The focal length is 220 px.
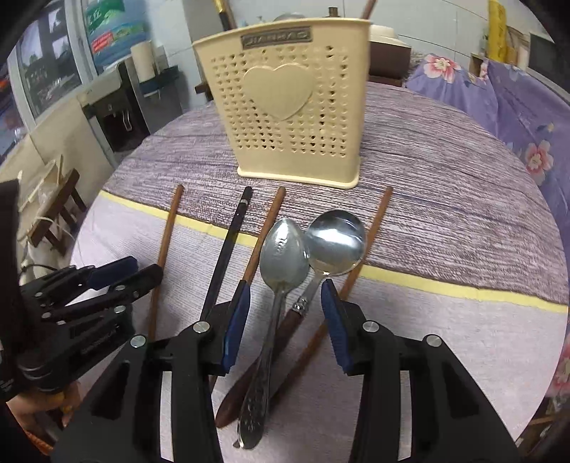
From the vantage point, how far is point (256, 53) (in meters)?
0.12

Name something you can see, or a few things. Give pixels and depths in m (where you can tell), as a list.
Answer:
- cream heart-pattern utensil holder (292,107): 0.156 m
- floral cloth (527,118)
- black chopstick (228,246): 0.178 m
- all-metal spoon (283,256): 0.150 m
- wooden-handled spoon (337,242): 0.148 m

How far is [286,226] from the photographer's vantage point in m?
0.16

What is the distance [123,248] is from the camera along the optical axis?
19.6 centimetres

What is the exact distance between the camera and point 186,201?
22.8 cm

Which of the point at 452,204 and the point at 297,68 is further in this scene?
the point at 452,204

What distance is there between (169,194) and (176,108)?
2.960 ft

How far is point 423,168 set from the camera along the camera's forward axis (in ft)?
0.71

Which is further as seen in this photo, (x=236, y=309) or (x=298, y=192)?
(x=298, y=192)

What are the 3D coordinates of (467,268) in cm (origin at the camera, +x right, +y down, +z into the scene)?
(15.4, 3.3, 13.5)

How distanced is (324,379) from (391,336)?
0.07 metres

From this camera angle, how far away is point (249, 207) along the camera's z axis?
207 mm

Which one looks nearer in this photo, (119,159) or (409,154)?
(409,154)

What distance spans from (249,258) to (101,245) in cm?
20.7

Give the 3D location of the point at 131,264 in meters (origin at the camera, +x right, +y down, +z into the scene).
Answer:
(-0.145, 0.033, 0.169)

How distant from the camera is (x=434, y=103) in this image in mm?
352

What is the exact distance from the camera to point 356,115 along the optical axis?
147mm

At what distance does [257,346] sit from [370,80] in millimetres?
762
